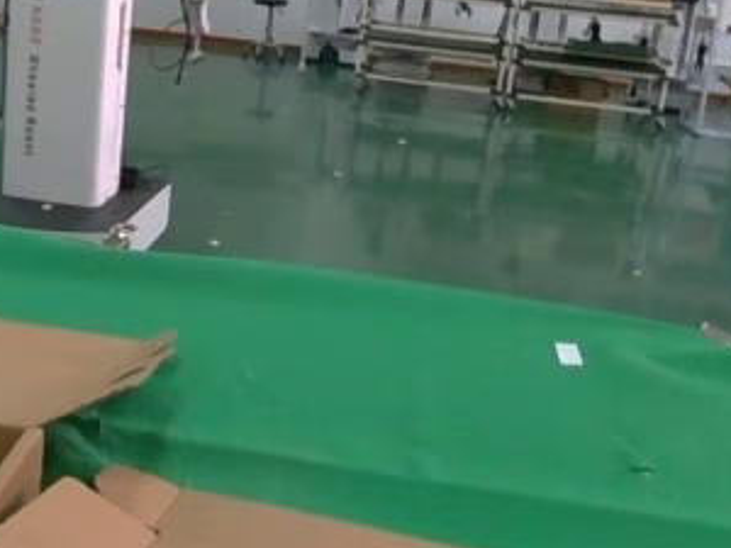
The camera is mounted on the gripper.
Along the camera's optical axis, how much farther is the spot at pixel <659, 35> than the spot at pixel <64, 498>?
5.7 metres
Along the camera's optical axis, how much farther is the spot at pixel <317, 188> than the spot at pixel <135, 546>?
3.6 metres
Along the camera's optical axis, how much farther is the spot at pixel <622, 10> than the spot at pixel <32, 198>?
3.3 metres
Tell me how far into the scene the spot at pixel <386, 237> sits, measured from the camera.
3.6 metres
Determine the distance from the spot at pixel <317, 188> to the spot at pixel <64, 498>.
3.6 metres
